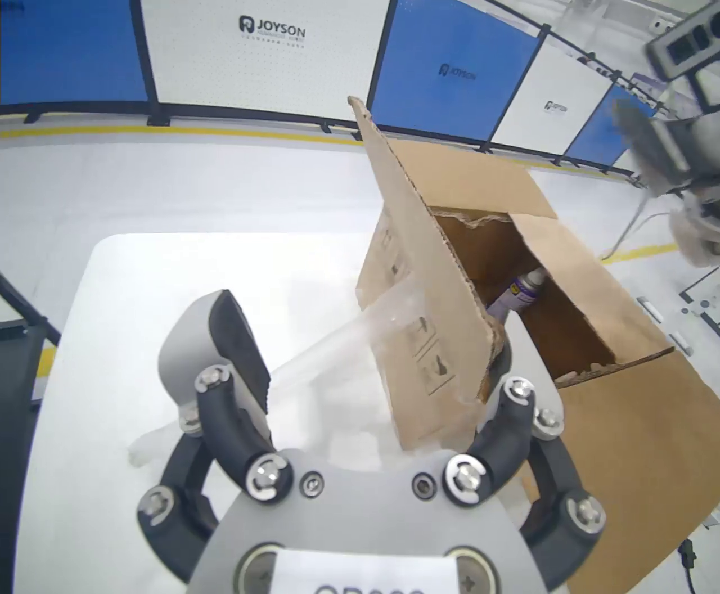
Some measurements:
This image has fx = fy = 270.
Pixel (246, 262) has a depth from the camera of 41 centimeters.
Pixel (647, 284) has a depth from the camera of 202 centimeters.
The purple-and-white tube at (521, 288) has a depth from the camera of 40 centimeters.
